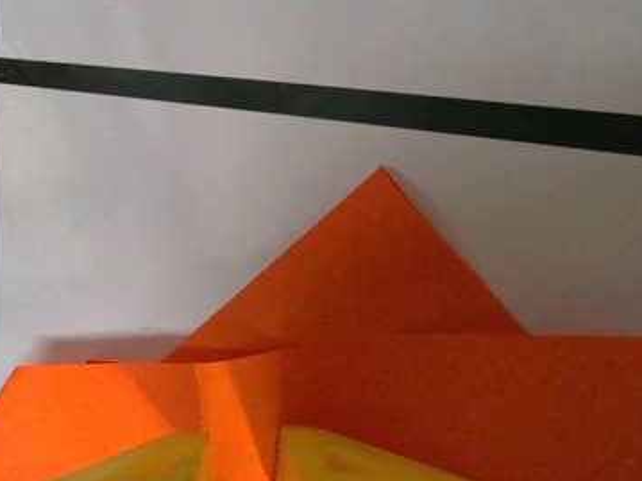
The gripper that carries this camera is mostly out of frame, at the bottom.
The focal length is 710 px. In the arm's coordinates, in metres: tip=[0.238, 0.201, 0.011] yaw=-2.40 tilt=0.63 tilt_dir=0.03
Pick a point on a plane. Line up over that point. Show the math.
Plane: at (376, 306)
Going straight down, the gripper lands at: (247, 466)
Error right in the picture ≈ 0.017 m
Error up in the picture ≈ 0.023 m
Picture right, in the arm's axes = (cos(yaw), sin(yaw)) = (cos(-2.40), sin(-2.40)) = (-0.737, -0.675)
Picture up, in the arm's axes = (-sin(yaw), cos(yaw)) = (0.675, -0.737)
Move = error right × picture right + error up × picture up = 0.017 × (-0.737, -0.675) + 0.023 × (0.675, -0.737) = (0.003, -0.028) m
Target = tip + move = (0.238, 0.201) + (0.003, -0.028) = (0.241, 0.173) m
Length of the move = √(0.003² + (-0.028)²) = 0.028 m
Lined up to begin with (within 0.02 m)? 0.028 ≥ 0.02, so no
